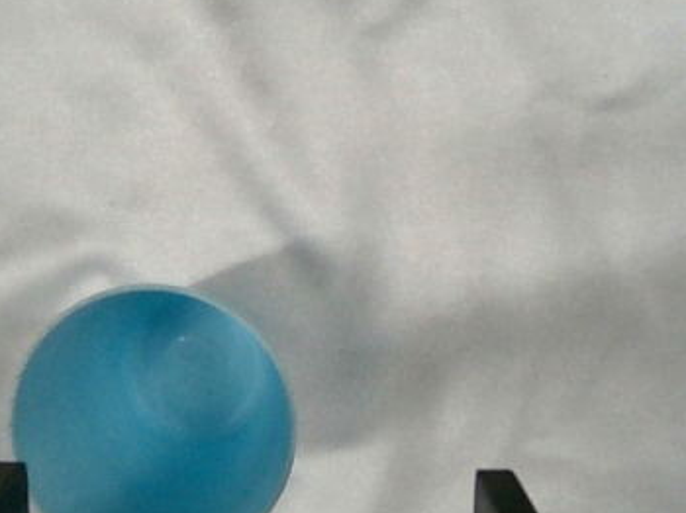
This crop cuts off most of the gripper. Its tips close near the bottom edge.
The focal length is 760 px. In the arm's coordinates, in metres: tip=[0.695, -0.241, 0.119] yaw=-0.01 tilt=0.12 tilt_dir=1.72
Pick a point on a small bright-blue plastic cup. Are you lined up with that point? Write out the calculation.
Small bright-blue plastic cup: pixel (151, 421)
Where the gripper would land: (278, 399)
Error right in the image ≈ -0.047 m
Error up in the image ≈ -0.008 m
Image right, in the arm's axes = (cos(yaw), sin(yaw)) = (cos(-0.01), sin(-0.01)) = (1.000, -0.010)
Image up, in the arm's axes = (-sin(yaw), cos(yaw)) = (0.010, 1.000)
Move = error right × image right + error up × image up = -0.047 × (1.000, -0.010) + (-0.008) × (0.010, 1.000) = (-0.047, -0.008) m
Target = tip + move = (0.695, -0.241) + (-0.047, -0.008) = (0.648, -0.249) m
Length of the move = √((-0.047)² + (-0.008)²) = 0.048 m
Lined up (within 0.02 m)? 0.048 ≥ 0.02, so no
